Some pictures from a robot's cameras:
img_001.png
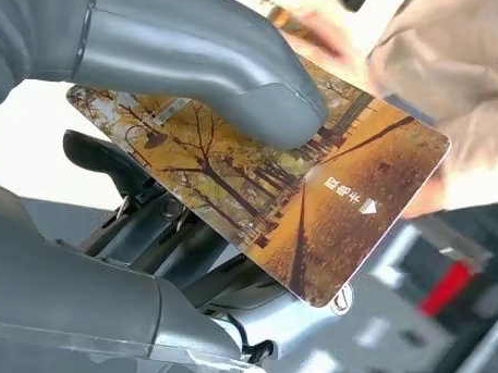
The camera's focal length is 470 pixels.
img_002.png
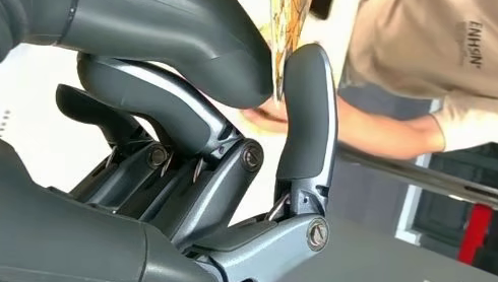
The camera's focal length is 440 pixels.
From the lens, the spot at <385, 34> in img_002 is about 36 inches away.
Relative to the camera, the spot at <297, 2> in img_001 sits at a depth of 19 inches.
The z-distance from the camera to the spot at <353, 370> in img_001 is 36 inches.
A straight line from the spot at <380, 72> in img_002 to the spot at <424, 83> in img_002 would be 4 inches long.
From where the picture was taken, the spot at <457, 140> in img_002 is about 30 inches away.
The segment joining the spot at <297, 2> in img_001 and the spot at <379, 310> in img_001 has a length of 27 inches.
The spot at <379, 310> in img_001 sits 37 inches from the camera.
